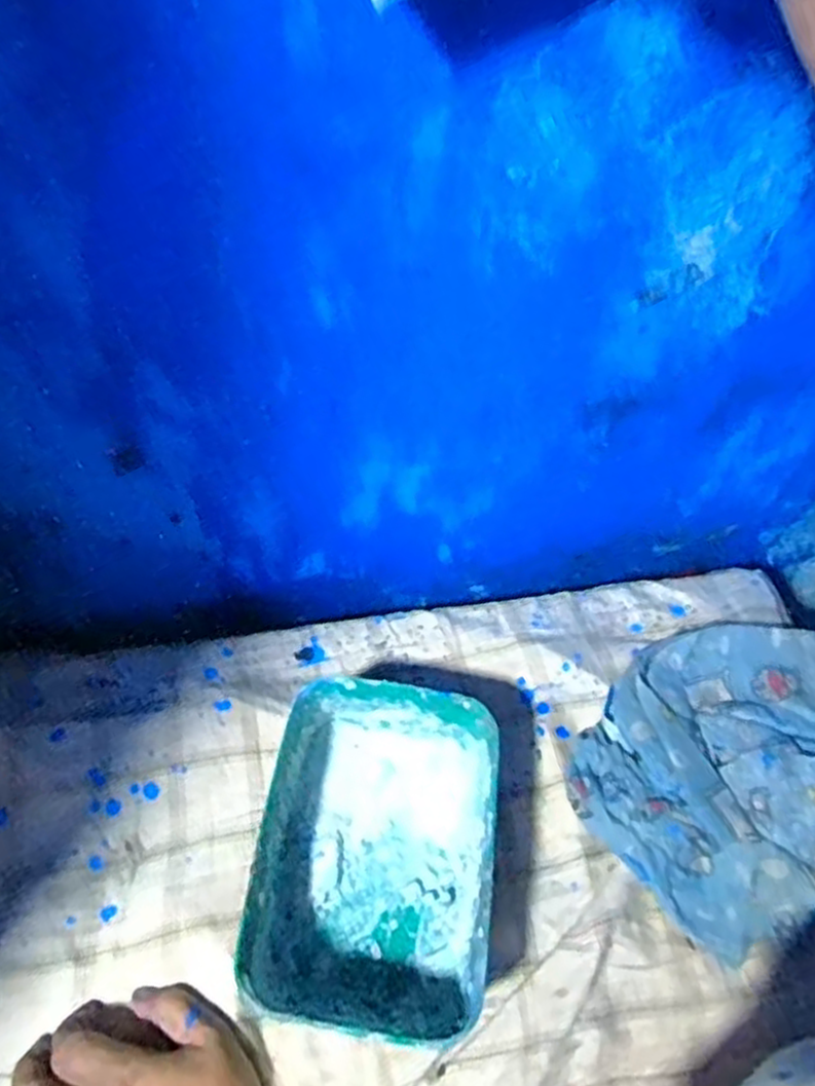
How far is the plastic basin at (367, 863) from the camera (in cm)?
50.2
